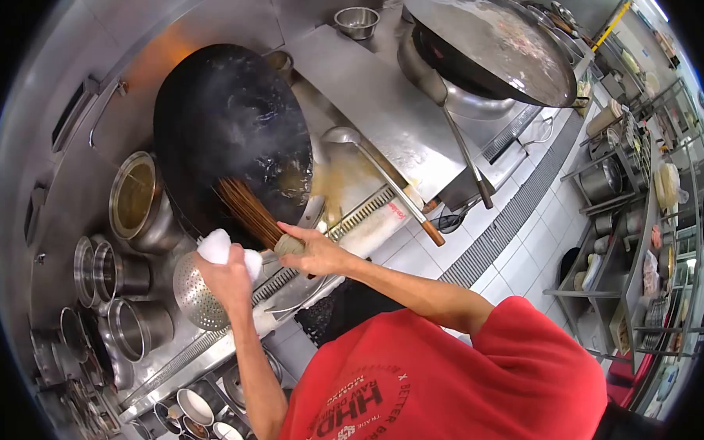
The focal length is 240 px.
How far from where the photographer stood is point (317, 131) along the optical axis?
0.72 meters

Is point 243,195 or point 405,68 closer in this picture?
point 243,195

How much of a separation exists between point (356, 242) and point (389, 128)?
37.7 cm

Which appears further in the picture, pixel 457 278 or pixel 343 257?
pixel 457 278

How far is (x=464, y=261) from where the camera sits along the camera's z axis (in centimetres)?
140.2

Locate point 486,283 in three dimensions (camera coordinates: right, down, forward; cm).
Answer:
(89.2, 42.1, 138.2)

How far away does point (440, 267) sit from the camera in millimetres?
1405

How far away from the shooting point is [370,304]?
2.009 feet

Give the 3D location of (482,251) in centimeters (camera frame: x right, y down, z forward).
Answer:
(85.9, 21.0, 141.5)

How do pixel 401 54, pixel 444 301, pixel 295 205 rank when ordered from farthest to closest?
1. pixel 401 54
2. pixel 295 205
3. pixel 444 301

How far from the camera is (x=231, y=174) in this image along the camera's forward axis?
1.569ft

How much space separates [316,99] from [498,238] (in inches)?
56.02

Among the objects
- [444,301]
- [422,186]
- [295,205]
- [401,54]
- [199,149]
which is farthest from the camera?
[401,54]

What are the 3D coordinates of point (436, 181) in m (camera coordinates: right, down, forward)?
(0.255, -0.116, 0.690)

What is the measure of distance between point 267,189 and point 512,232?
1.60m

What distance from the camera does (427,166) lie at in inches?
27.57

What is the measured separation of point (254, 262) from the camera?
1.140 feet

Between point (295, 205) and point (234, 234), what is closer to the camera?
point (234, 234)

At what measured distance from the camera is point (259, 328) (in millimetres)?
624

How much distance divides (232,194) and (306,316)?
107.9 centimetres

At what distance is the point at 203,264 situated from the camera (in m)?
0.31

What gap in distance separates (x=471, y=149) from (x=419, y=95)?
0.27 metres

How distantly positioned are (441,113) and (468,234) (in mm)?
925
